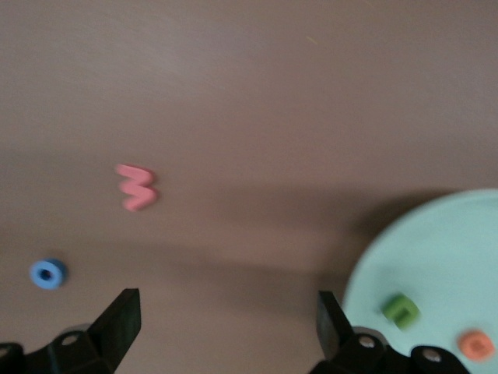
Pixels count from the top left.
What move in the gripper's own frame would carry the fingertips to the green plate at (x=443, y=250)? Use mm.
right by 164, up by 2, forward by 72
